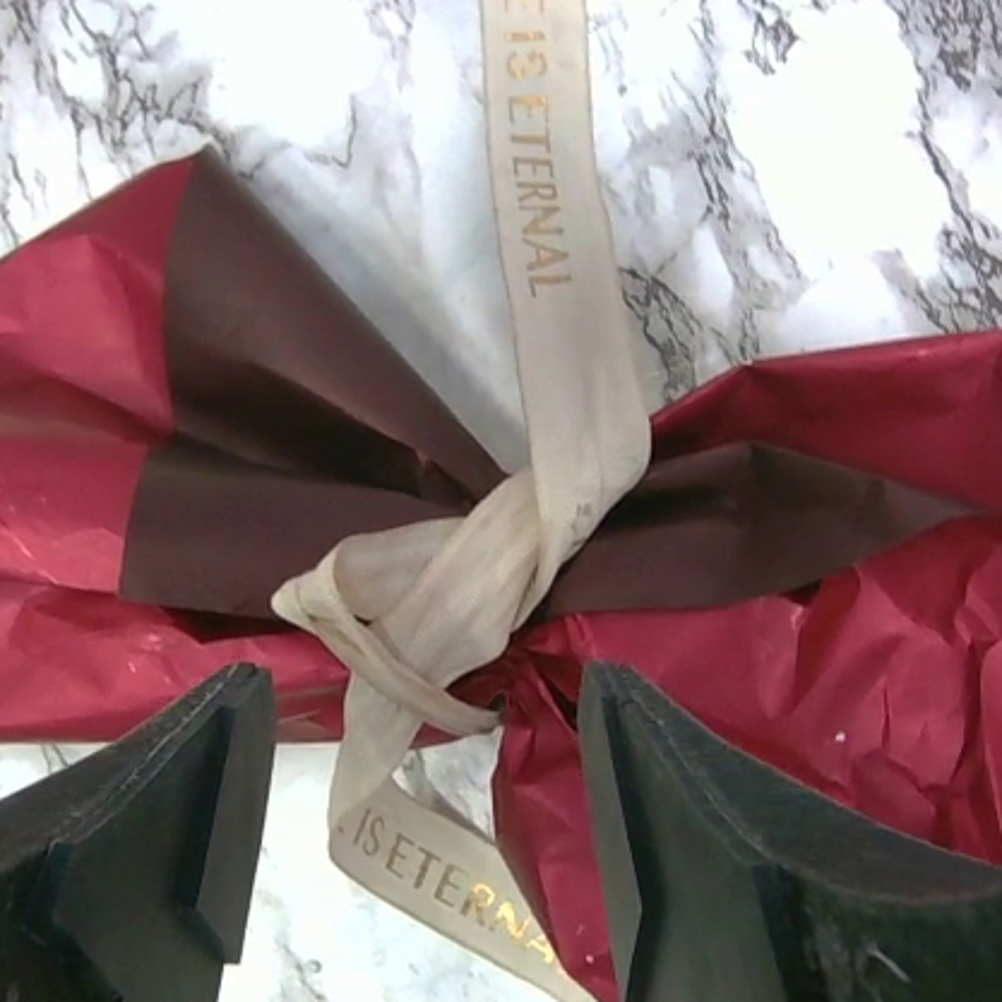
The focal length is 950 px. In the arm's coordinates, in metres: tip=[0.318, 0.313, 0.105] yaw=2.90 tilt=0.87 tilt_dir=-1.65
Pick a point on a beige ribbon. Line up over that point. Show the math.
Beige ribbon: pixel (419, 604)
Where the gripper would land: (463, 663)
Offset right in the image ≈ -0.006 m
Offset up in the image ≈ 0.012 m
Image right, in the arm's axes = (cos(yaw), sin(yaw)) = (cos(2.90), sin(2.90)) = (-0.971, 0.239)
Image up, in the arm's axes = (-sin(yaw), cos(yaw)) = (-0.239, -0.971)
Move = offset right · image right + offset up · image up = -0.006 · (-0.971, 0.239) + 0.012 · (-0.239, -0.971) = (0.003, -0.013) m
Goal = tip + move = (0.318, 0.313) + (0.003, -0.013) = (0.321, 0.300) m
Length of the move = √(0.003² + (-0.013)²) = 0.013 m
Lined up to begin with (within 0.02 m)? 0.013 < 0.02, so yes
